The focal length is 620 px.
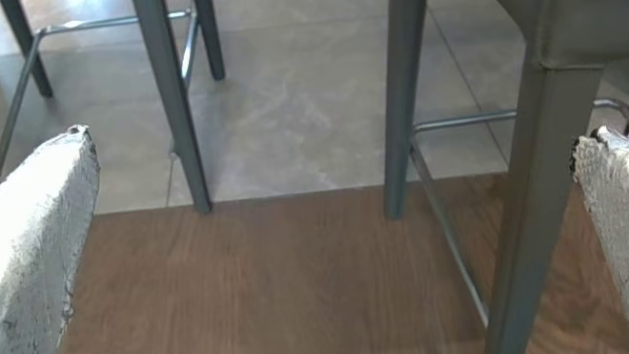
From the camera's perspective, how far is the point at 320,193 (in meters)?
1.069

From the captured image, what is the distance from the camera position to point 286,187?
1.086 m

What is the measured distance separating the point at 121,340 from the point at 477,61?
917 millimetres

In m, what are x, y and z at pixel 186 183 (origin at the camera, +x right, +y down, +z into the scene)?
(-0.232, 0.012, 1.104)

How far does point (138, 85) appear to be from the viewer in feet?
4.419

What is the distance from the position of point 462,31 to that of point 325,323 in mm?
834

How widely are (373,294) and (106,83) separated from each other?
0.806 m

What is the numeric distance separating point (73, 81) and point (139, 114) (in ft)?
0.740

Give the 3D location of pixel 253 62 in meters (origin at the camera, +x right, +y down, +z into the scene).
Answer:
(-0.141, -0.258, 1.390)

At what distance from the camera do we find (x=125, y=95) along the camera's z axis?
4.321 ft

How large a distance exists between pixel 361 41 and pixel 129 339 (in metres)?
0.866

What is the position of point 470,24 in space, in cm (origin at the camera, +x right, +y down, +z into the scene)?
(35.8, -35.4, 145.2)

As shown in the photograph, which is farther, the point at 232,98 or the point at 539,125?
the point at 232,98

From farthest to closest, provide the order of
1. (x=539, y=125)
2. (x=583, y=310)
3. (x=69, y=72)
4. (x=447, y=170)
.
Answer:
(x=69, y=72)
(x=447, y=170)
(x=583, y=310)
(x=539, y=125)

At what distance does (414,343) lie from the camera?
2.780ft

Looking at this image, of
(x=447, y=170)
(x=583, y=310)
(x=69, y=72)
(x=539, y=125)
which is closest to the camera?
(x=539, y=125)

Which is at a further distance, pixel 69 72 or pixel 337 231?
pixel 69 72

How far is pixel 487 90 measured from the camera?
126.3cm

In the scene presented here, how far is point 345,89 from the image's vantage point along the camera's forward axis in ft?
4.241

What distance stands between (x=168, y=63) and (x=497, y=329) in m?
0.549

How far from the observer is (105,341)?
870mm

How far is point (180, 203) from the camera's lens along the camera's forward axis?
3.498ft

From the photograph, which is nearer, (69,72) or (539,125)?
(539,125)
